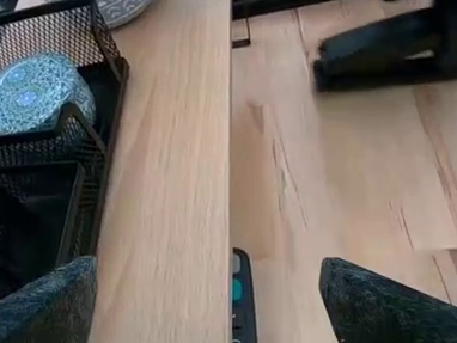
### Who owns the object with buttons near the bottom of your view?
Can't tell from the photo

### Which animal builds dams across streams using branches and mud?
The beaver

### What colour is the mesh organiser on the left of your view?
Black

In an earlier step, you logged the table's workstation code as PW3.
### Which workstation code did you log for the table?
The workstation code logged for the table was PW3.

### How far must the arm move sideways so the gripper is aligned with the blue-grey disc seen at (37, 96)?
Left by 3.4 in.

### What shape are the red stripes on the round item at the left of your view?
The round item has no red stripes; it has an intricate blue and white pattern.

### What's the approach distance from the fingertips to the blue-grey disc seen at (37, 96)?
Around 4.7 in.

